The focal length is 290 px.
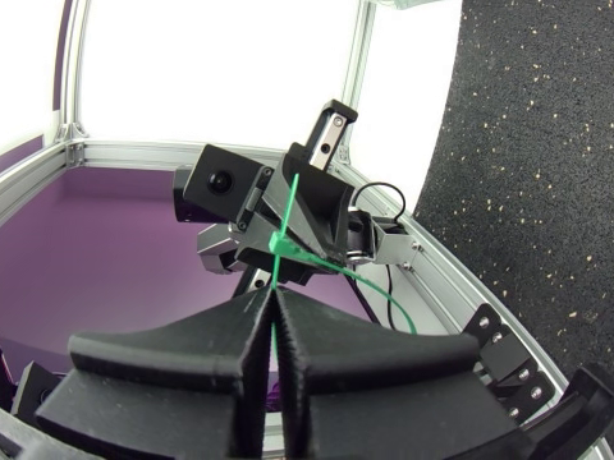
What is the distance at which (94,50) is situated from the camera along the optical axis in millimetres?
480

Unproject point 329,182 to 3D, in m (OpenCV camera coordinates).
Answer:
(0.013, -0.028, 0.170)

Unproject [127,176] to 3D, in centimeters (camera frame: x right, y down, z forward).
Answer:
(-189.8, -55.3, 262.9)

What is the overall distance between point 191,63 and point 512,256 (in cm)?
75.8

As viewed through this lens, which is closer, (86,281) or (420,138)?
(420,138)

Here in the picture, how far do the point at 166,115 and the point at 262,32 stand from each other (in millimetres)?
327

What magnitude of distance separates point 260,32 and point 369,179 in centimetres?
45.8

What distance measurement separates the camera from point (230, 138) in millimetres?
721

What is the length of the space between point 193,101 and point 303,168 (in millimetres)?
624

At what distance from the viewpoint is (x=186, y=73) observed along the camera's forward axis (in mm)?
600

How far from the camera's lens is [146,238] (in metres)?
2.100

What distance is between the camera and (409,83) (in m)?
0.505

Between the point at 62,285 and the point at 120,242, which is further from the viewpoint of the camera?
the point at 120,242

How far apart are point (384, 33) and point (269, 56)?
297 mm

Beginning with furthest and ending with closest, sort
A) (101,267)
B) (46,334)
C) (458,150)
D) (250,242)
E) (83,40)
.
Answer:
(101,267), (46,334), (83,40), (458,150), (250,242)

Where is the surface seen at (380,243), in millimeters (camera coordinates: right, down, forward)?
(117, 22, 452)

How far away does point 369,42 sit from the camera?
0.636 m

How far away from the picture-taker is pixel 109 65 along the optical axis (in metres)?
0.519

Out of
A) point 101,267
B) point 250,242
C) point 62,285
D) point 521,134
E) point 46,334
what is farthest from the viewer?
point 101,267

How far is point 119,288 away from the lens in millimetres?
1508

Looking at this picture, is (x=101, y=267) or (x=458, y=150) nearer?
(x=458, y=150)

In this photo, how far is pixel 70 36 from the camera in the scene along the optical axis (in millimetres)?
410

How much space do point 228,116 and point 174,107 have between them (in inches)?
5.67
